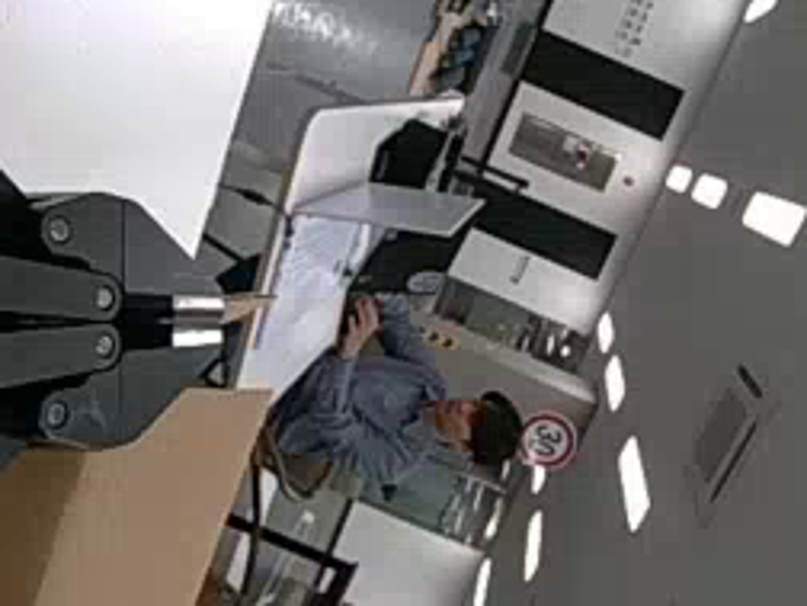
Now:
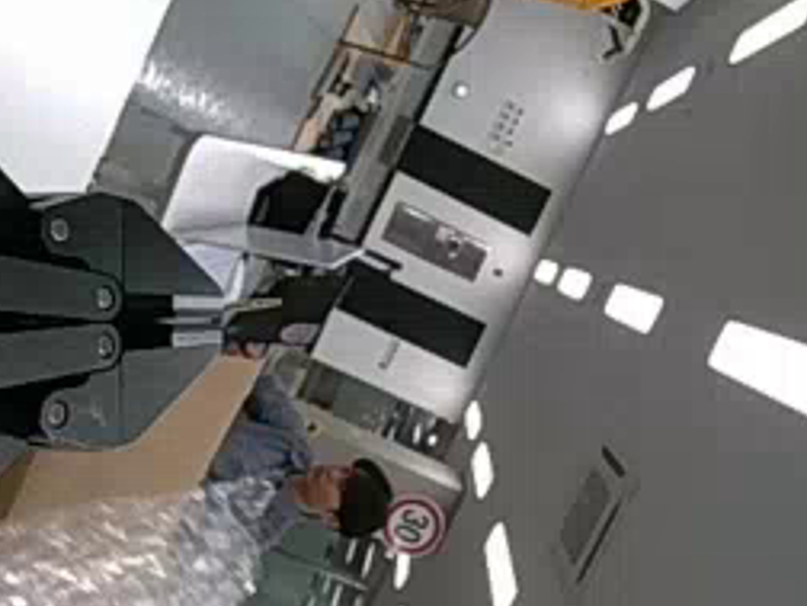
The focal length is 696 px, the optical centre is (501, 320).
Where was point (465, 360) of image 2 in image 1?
[596, 272]
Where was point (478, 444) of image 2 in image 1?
[611, 357]
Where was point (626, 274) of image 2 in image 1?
[765, 182]
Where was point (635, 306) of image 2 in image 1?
[776, 216]
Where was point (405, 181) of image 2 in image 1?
[530, 91]
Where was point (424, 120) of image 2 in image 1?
[547, 24]
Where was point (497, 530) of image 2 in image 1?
[631, 444]
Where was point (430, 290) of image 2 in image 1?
[559, 202]
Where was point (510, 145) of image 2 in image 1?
[639, 44]
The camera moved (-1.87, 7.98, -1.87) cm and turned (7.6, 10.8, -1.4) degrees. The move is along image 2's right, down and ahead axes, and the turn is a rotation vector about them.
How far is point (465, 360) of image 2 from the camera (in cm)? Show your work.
Match in image 1: (596, 272)
Lens distortion: small
Corrected for the turn = (596, 272) rotated by (-7.6, -10.8, 1.4) degrees = (464, 365)
Disparity in y = 365 − 360 = 5 px, too small to triangulate
Depth by eye ≈ 992.9 cm
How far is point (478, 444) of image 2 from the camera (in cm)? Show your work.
Match in image 1: (611, 357)
Lens distortion: small
Corrected for the turn = (611, 357) rotated by (-7.6, -10.8, 1.4) degrees = (477, 451)
Disparity in y = 451 − 444 = 7 px, too small to triangulate
Depth by eye ≈ 841.3 cm
